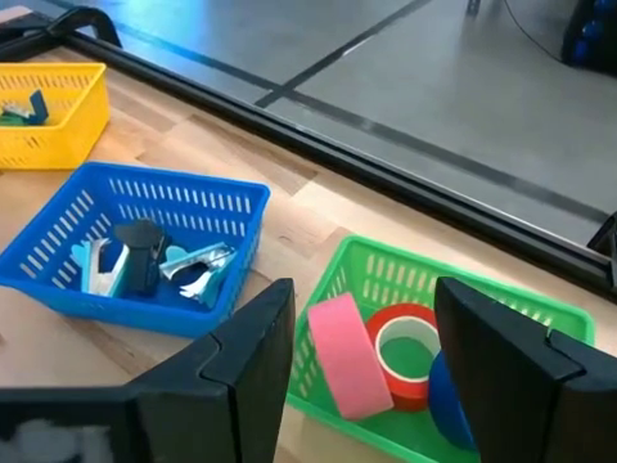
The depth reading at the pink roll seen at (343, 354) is 7.5 inches.
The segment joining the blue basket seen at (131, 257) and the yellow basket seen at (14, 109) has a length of 10.8 inches.
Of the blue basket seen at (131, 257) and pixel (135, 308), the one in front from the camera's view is pixel (135, 308).
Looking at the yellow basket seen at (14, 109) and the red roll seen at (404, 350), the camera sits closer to the red roll.
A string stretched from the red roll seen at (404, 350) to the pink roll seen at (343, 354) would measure 3.6 inches.
